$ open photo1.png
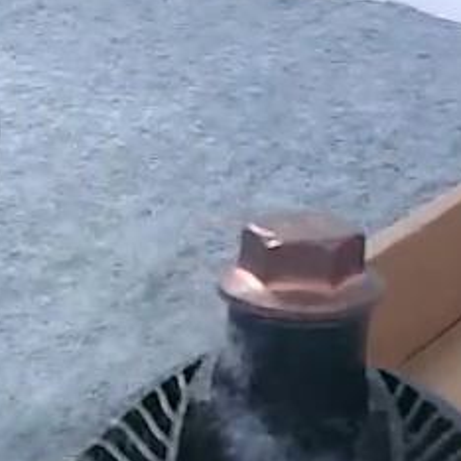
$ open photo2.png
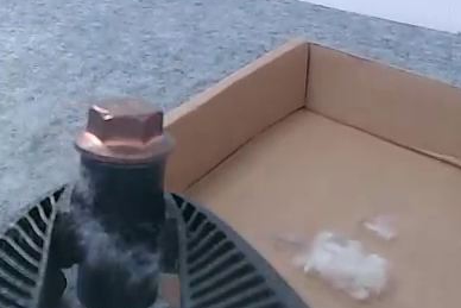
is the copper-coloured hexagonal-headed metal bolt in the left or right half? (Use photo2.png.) Left.
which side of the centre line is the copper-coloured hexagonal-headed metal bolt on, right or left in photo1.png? Right.
